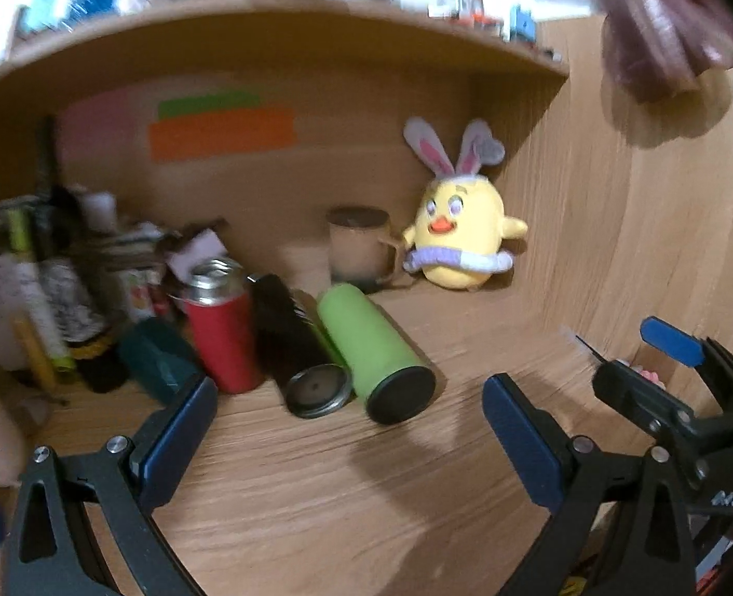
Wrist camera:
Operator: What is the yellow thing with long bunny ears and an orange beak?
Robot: It is a plush chick toy wearing bunny ears.
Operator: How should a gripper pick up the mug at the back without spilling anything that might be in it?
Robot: Grip it gently by the handle or around its sides and keep it upright while lifting.
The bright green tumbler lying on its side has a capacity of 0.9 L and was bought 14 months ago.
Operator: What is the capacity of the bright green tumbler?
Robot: Its capacity is 0.9 L.
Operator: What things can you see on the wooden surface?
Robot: There are several tumblers and bottles, a mug, a plush toy and a cluttered pile of small items on the left.
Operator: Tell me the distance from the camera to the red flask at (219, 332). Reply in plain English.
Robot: Around 25.1 centimeters.
